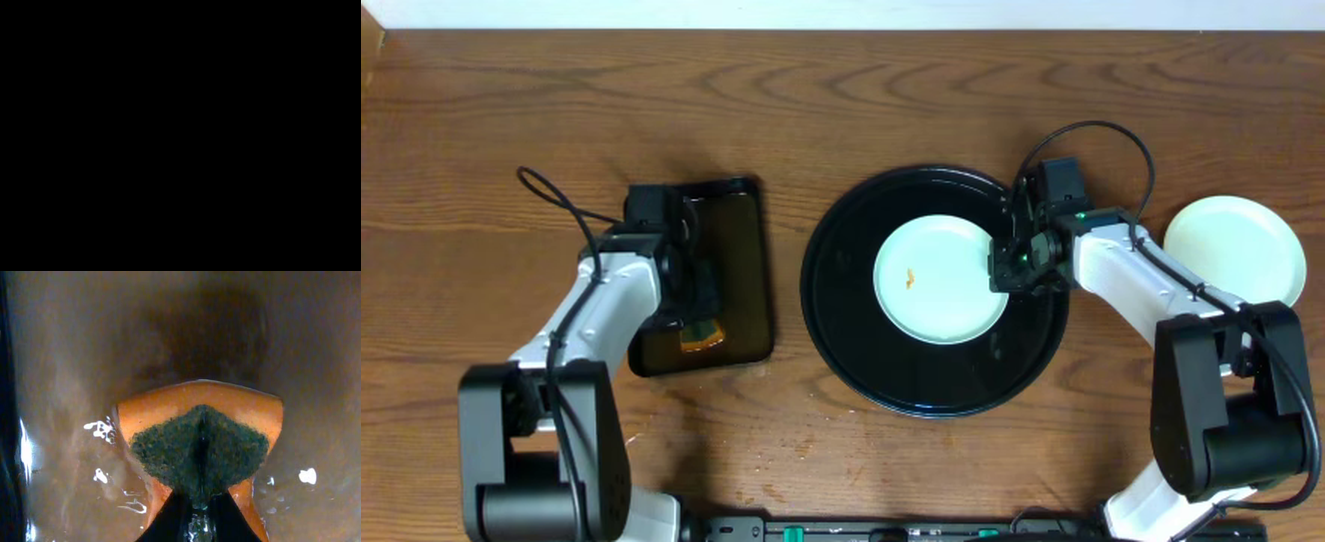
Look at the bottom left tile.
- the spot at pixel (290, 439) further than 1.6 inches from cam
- Yes
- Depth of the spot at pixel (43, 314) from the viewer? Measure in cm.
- 8.8 centimetres
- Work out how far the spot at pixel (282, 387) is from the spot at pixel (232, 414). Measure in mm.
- 30 millimetres
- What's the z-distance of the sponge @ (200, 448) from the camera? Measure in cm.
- 7.5 centimetres
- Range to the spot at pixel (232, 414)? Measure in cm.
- 7.4 centimetres
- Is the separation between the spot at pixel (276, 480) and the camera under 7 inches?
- Yes
